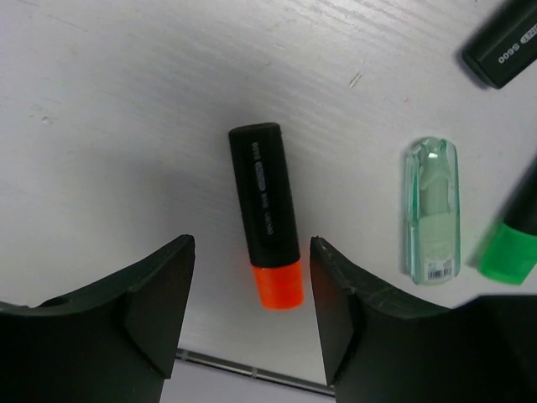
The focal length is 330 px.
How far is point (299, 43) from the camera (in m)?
0.137
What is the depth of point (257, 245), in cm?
16.9
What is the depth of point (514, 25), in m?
0.124
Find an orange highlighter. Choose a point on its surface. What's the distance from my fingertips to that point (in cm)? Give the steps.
Where the fingertips would meet: pixel (250, 241), depth: about 14.9 cm
Orange highlighter: pixel (258, 154), depth: about 14.8 cm
Ahead = object depth - fingertip depth = 14.8 - 14.9 = -0.1 cm
Right of the fingertips: about 0.3 cm
Down from the fingertips: about -3.9 cm
Total distance = sqrt(ahead^2 + right^2 + down^2) = sqrt((-0.1)^2 + 0.3^2 + (-3.9)^2) = 3.9 cm
